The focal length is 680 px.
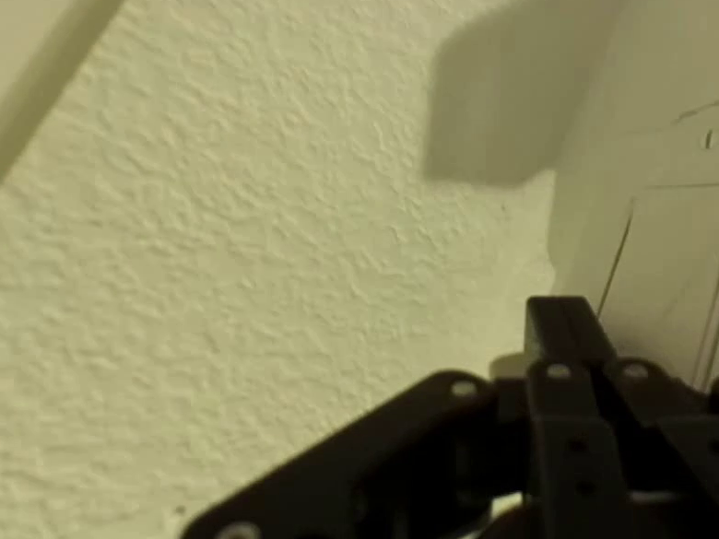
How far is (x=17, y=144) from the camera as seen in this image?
139 mm

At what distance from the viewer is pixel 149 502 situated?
6.30 inches

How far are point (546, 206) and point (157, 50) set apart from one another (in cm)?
13.3

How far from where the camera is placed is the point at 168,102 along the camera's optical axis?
15.6 centimetres

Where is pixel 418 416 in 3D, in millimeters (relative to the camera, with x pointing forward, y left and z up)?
(111, -10, -24)

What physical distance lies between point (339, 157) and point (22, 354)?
0.087 m

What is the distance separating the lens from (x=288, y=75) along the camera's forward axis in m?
0.172

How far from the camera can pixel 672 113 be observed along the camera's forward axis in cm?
20.0

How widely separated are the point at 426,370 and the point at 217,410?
66mm

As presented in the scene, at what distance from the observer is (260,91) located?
16.8 cm

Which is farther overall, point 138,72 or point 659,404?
point 138,72

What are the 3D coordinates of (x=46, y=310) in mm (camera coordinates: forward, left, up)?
(145, 63, -8)

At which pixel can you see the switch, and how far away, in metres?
[666,267], 0.172 metres

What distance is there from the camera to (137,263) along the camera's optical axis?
15.5 centimetres

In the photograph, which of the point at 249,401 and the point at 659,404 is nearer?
the point at 659,404

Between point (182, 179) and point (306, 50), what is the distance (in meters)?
0.047

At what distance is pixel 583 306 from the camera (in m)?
0.155

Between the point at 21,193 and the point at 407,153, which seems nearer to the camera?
the point at 21,193
